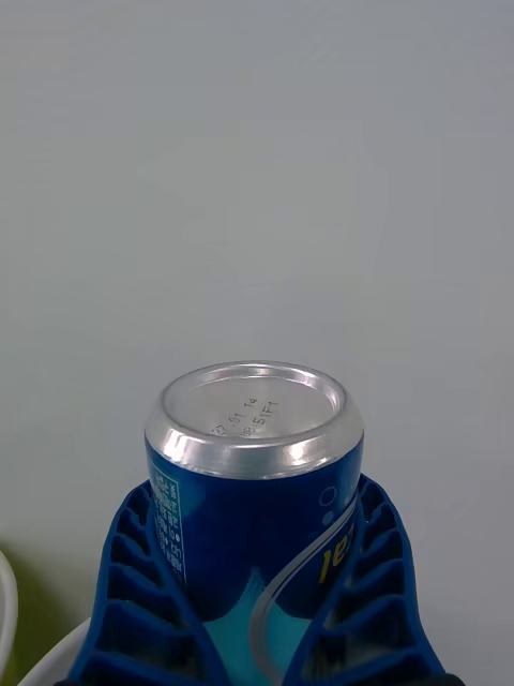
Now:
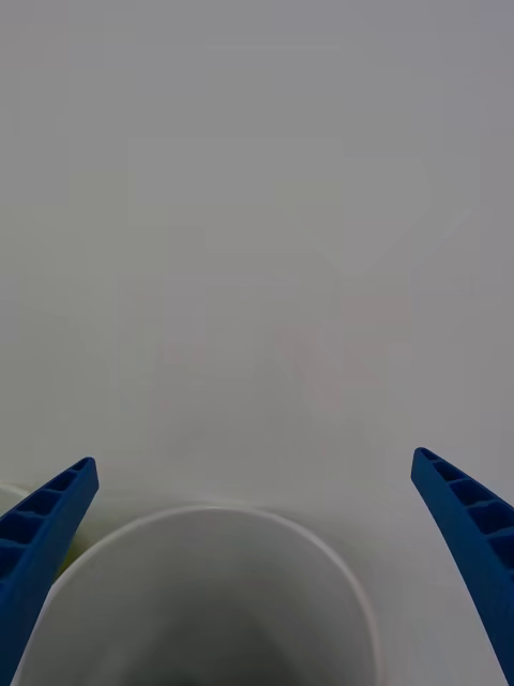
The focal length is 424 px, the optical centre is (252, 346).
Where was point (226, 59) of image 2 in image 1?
out of view
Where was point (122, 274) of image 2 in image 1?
[104, 257]
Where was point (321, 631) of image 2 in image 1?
out of view
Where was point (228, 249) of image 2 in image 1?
[268, 215]
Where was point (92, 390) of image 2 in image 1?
[72, 420]
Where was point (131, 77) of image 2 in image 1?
out of view
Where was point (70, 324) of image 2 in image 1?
[35, 329]
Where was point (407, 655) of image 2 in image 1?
out of view
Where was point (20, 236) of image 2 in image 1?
out of view
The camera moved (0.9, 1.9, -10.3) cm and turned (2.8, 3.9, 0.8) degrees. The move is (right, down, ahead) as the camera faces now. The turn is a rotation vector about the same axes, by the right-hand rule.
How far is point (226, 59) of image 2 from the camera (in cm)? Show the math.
Same point in image 1: out of view, so can't triangulate
Depth by eye ≈ 24.4 cm
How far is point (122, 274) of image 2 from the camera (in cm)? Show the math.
Same point in image 1: (104, 257)
Lens distortion: small
With the camera's turn undone = (104, 257) rotated by (-2.8, -3.9, -0.8) degrees = (71, 279)
Parallax in x = 71 - 122 = -51 px
Pixels from centre = 71 - 252 = -181 px
Depth = (focal length × move right - pixels from centre × move ahead) / parallax = (424 × 0.9 - (-181) × (-10.3)) / (-51) = (381.6 - 1864.3) / (-51) = -1482.7 / (-51) = 29.1 cm
